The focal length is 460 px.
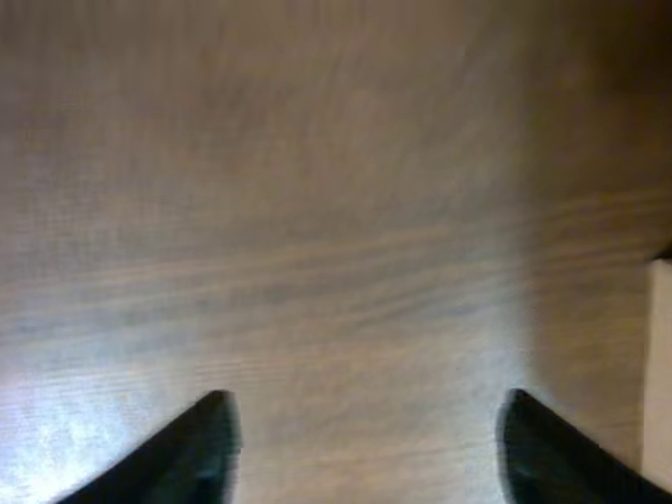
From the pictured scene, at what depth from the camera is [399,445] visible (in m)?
0.185

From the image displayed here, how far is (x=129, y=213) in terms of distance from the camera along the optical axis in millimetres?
157

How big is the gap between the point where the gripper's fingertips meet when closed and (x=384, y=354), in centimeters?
8.0

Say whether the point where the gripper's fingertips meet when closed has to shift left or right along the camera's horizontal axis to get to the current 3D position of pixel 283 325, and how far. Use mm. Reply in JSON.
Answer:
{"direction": "left", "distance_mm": 26}

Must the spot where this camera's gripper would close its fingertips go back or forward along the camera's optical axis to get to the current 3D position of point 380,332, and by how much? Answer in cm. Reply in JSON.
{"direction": "forward", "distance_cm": 7.6}

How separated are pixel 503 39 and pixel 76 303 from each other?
0.170 metres

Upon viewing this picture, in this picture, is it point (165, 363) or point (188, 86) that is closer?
point (188, 86)

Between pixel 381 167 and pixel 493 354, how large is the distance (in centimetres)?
8.6

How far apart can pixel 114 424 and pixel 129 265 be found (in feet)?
0.213

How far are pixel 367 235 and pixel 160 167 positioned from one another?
7.2 cm

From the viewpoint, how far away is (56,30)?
14.2 centimetres

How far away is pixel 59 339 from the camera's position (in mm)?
169

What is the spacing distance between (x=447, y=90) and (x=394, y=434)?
0.134 meters

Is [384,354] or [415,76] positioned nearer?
[415,76]

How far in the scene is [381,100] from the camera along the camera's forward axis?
5.83 inches

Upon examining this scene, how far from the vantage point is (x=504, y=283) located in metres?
0.166

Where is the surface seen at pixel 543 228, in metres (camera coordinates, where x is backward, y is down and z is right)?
(-0.161, -0.009, 0.076)

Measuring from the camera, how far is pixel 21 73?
14.5 centimetres

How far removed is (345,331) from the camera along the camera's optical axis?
171 mm

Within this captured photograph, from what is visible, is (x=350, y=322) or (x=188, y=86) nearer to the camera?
(x=188, y=86)

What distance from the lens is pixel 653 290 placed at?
0.168m

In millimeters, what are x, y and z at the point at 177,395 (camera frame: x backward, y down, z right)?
(-177, 54, -59)

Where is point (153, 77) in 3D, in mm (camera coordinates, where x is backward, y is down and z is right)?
(-146, -54, -56)

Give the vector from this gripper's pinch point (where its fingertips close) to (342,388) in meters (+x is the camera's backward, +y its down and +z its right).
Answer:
(-0.082, 0.019, -0.005)

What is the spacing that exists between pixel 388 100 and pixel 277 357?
101mm
